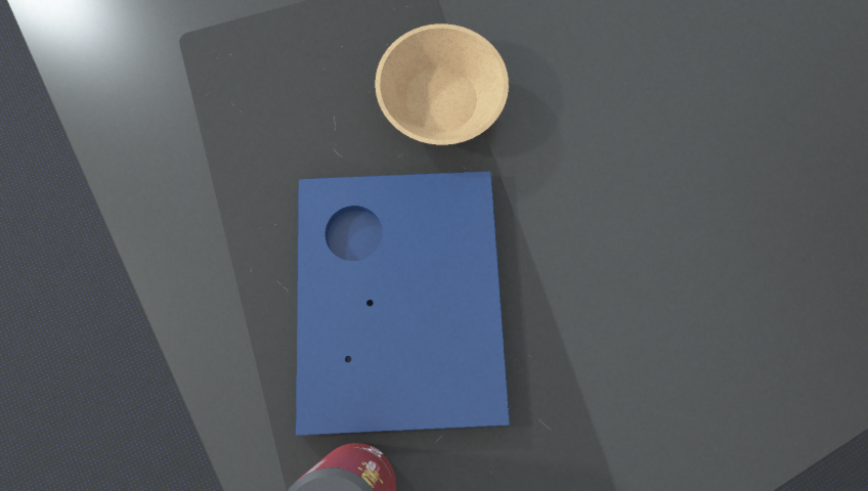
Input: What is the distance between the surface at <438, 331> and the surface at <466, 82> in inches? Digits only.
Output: 9.4
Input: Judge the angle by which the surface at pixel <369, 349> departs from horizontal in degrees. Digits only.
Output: 0
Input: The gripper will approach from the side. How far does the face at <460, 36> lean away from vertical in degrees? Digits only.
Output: 34
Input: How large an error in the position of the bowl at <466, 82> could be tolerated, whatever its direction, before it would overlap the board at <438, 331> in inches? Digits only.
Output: 1.0
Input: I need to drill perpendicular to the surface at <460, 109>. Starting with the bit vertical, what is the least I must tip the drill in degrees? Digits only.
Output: 0
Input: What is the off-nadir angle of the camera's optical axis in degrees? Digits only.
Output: 13
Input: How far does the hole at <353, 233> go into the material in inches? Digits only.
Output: 0.5
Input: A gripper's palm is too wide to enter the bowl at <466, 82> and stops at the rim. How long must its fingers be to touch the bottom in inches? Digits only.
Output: 1.2
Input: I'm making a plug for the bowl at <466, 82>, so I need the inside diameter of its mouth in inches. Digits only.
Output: 4.4
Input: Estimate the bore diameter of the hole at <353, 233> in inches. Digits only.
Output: 2.0
